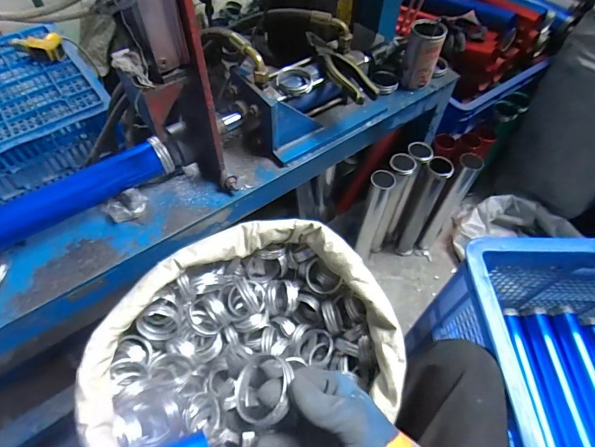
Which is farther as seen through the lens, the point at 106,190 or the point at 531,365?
the point at 531,365

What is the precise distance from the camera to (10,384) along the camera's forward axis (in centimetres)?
83.0

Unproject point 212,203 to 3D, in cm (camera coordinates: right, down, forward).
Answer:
(-13.4, -3.1, 58.2)

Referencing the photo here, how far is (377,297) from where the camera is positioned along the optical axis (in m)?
0.508

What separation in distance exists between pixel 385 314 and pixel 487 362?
13.8 cm

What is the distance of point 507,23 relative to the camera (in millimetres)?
912

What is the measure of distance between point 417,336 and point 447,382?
36.5 centimetres

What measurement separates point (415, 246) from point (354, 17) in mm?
660

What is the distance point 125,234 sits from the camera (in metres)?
0.547

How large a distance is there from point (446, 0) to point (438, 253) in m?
0.697

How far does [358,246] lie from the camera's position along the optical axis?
3.301 ft

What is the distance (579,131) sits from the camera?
3.255 ft

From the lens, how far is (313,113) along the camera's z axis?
26.56 inches

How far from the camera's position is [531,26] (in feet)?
3.122

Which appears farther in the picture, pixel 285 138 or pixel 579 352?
pixel 579 352

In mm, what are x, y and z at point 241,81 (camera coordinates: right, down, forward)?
(-89, -226, 590)

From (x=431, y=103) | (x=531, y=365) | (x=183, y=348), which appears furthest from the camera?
(x=431, y=103)

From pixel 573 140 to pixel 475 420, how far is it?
924 millimetres

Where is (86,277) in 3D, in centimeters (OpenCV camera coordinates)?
(-28.8, 7.3, 50.5)

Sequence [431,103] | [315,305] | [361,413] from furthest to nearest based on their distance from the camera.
[431,103] → [315,305] → [361,413]

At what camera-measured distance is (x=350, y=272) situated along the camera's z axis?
20.68 inches

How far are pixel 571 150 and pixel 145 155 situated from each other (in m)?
1.106

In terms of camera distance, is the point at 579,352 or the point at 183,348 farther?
the point at 579,352
